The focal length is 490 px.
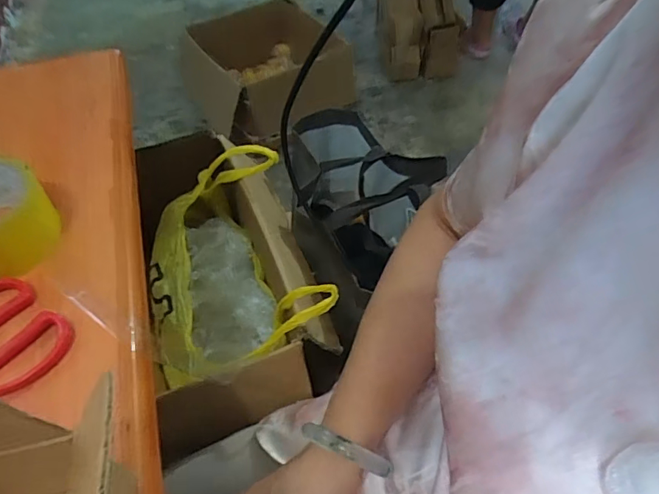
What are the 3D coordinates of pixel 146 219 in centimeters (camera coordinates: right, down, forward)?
(-25.4, -3.8, 66.3)

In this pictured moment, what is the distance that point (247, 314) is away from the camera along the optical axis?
60.4 cm

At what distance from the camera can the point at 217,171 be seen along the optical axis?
651 millimetres

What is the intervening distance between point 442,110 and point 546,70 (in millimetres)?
1398

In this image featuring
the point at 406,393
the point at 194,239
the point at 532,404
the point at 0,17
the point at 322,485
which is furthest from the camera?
the point at 0,17

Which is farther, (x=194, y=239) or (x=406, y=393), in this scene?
(x=194, y=239)

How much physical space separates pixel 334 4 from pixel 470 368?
215.1cm

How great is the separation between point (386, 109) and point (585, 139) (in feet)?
4.619

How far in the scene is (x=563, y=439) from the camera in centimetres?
20.0

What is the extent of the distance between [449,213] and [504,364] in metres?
0.155

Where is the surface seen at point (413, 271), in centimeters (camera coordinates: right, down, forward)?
(6.5, 1.9, 37.8)

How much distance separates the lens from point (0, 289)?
335mm

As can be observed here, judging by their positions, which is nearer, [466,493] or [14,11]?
[466,493]

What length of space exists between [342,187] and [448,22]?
106.9 cm

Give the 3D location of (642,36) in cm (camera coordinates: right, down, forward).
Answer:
(11.4, -7.6, 18.1)

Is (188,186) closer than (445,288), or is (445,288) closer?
(445,288)

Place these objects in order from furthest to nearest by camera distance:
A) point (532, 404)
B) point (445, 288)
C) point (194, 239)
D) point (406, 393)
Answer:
point (194, 239)
point (406, 393)
point (445, 288)
point (532, 404)

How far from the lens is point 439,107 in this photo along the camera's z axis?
1.576 m

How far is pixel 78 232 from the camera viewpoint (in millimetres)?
379

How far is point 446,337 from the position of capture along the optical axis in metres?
0.243

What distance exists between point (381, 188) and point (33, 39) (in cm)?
203.2

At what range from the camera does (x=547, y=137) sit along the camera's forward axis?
220 millimetres

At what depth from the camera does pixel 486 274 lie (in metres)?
0.242
